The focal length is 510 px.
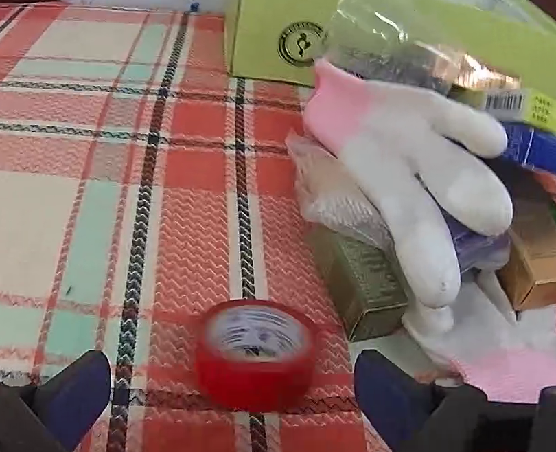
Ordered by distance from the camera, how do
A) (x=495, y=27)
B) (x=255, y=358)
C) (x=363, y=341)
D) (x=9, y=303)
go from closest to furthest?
(x=255, y=358), (x=9, y=303), (x=363, y=341), (x=495, y=27)

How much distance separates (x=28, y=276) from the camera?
19.8cm

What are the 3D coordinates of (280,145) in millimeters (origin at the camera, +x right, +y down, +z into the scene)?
(2, -47, 301)

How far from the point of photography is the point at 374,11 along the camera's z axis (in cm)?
29.4

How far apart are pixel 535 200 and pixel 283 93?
181 millimetres

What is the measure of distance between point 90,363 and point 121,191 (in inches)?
5.34

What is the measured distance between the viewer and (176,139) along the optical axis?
0.288 m

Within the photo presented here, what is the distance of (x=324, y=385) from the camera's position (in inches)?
7.61

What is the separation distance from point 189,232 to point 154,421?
3.81 inches

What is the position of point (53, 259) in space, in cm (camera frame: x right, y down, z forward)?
(-9.8, 1.4, 20.8)

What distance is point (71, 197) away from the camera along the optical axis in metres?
0.237

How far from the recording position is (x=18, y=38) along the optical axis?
13.65 inches

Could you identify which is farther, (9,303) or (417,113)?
(417,113)

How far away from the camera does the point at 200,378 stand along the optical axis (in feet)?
0.585

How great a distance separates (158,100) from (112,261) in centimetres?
13.4

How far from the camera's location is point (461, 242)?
20.1cm

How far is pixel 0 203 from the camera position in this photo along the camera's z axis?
22.3 cm

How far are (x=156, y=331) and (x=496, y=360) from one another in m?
0.139

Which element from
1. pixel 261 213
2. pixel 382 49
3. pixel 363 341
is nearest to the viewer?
pixel 363 341

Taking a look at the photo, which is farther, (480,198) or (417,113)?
(417,113)

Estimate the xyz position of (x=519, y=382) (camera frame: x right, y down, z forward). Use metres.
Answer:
(0.097, 0.061, 0.181)

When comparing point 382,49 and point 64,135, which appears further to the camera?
point 382,49

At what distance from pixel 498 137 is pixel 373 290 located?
8.2 cm
